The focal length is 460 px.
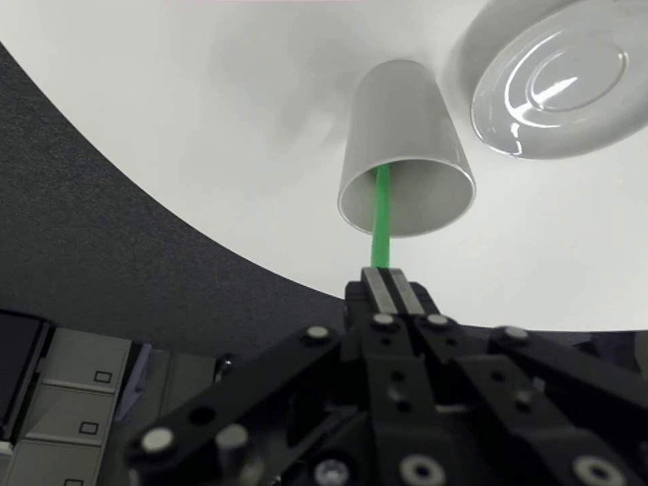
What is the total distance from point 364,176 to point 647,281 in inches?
18.34

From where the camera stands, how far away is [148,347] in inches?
120.31

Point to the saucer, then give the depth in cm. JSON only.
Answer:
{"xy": [582, 74], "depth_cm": 34.0}

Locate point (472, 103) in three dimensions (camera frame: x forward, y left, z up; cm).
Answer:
(34.5, -10.8, 10.2)

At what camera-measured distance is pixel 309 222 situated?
51.9 cm

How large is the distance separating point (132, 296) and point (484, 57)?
94.67 inches

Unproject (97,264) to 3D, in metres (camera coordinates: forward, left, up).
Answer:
(2.127, 1.076, -0.104)

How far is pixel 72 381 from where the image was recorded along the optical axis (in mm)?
2707

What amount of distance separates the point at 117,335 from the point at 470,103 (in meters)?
3.039

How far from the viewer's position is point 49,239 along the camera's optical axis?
194.2 centimetres

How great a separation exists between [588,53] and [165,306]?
2.488 metres

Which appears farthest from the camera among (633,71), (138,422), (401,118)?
(138,422)

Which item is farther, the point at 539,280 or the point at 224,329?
the point at 224,329

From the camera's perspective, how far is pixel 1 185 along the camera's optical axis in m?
1.622

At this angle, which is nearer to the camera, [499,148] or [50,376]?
[499,148]

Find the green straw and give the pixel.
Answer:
(381, 215)

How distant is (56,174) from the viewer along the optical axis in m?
1.570

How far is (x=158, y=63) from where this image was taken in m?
0.342

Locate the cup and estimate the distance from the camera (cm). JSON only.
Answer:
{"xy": [405, 127], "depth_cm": 28.9}

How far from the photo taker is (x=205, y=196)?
1.575 feet
